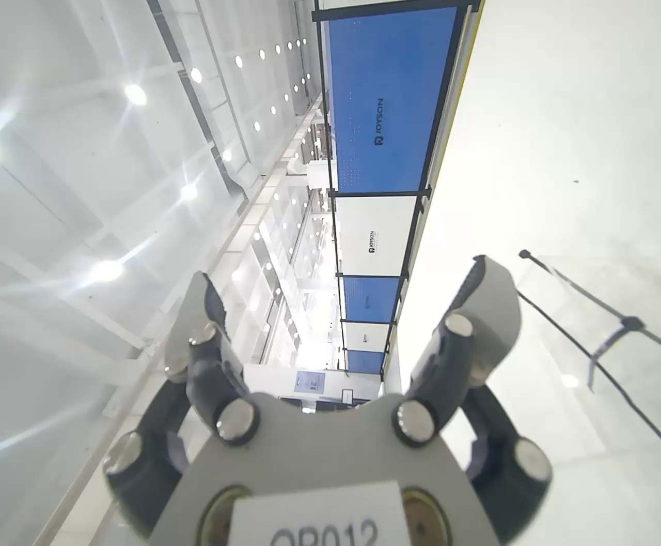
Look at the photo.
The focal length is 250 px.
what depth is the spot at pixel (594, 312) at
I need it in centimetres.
About 14.9 cm.

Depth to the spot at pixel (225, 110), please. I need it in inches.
Estimated at 239.2 in.

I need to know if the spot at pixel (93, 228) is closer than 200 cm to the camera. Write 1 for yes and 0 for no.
0

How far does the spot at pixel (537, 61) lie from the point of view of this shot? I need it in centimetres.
I'd estimate 20.1 cm.

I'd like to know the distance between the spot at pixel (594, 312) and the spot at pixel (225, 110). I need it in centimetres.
Close to 775.4 cm.

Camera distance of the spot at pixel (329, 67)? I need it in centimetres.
The camera is 179.1 cm from the spot at pixel (329, 67).

